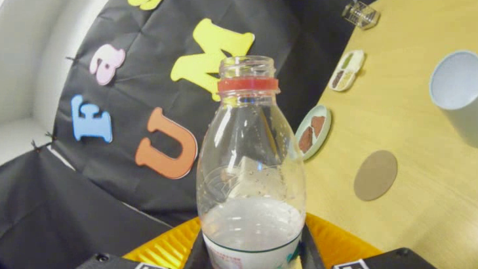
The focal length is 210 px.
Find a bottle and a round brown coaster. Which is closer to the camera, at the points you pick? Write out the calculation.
Bottle: pixel (250, 193), depth ≈ 9.5 cm
Round brown coaster: pixel (376, 175), depth ≈ 30.9 cm
Depths: 9.5 < 30.9
Closer to the camera: bottle
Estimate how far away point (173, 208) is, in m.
0.94
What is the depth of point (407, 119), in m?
0.30
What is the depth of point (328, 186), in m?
0.42
